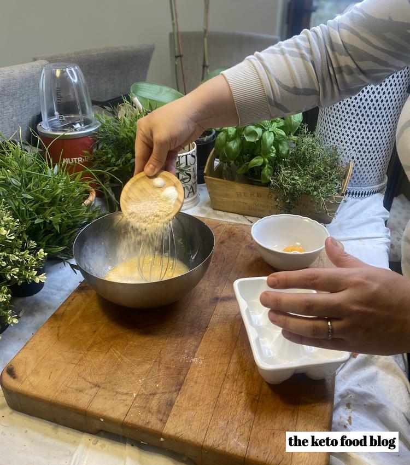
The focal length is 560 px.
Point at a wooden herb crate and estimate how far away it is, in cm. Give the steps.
Pixel: (262, 196)
Edges: (207, 188), (338, 205)
Apparent span = sqrt((338 - 207)**2 + (205 - 188)**2) = 132 px
Real span ~ 24.2 cm
Depth = focal length * real span / apparent span = 560 * 24.2 / 132 = 102.7 cm
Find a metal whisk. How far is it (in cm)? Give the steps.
Pixel: (158, 255)
Edges: (150, 282), (169, 221)
Apparent span = sqrt((169 - 150)**2 + (282 - 221)**2) = 64 px
Real span ~ 10.0 cm
Depth = focal length * real span / apparent span = 560 * 10.0 / 64 = 87.5 cm
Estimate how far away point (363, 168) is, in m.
1.09
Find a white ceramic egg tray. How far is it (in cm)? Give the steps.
Pixel: (275, 343)
Edges: (233, 283), (317, 378)
Apparent span = sqrt((317 - 233)**2 + (378 - 283)**2) = 127 px
Real span ~ 16.4 cm
Depth = focal length * real span / apparent span = 560 * 16.4 / 127 = 72.3 cm
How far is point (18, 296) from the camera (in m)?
0.84
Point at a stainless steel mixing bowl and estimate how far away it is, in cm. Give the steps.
Pixel: (120, 248)
Edges: (75, 260), (210, 260)
Apparent span = 210 - 75 = 135 px
Real span ~ 20.7 cm
Depth = focal length * real span / apparent span = 560 * 20.7 / 135 = 85.9 cm
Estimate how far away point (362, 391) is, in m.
0.75
